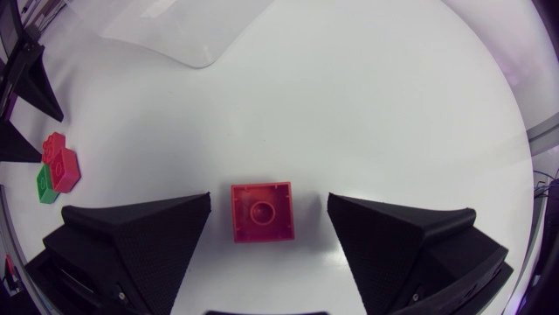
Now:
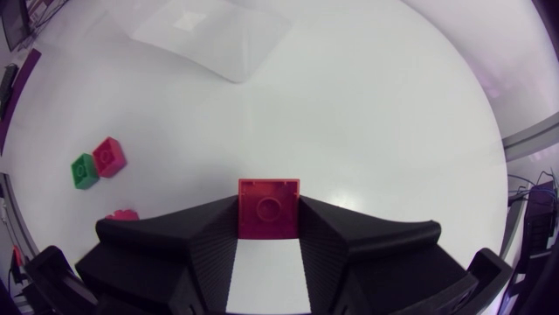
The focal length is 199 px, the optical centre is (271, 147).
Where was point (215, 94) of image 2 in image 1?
[171, 86]
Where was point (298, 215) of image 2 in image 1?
on the gripper
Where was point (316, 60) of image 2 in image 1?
[308, 33]
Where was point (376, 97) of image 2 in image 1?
[394, 78]
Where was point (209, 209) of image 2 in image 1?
on the gripper
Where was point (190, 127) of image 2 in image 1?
[140, 130]
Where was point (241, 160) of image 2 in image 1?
[197, 174]
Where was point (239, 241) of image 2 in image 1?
[199, 284]
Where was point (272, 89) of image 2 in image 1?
[244, 72]
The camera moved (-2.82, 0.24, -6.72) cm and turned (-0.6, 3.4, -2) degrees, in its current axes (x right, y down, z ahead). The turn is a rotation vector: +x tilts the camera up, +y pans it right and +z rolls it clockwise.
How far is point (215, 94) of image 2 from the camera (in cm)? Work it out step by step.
Match in image 1: (171, 86)
Lens distortion: too large to triangulate
Estimated depth ≈ 20.6 cm
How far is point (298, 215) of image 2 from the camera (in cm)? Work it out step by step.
Match in image 1: it moves with the camera, so can't triangulate
Estimated depth ≈ 9.4 cm
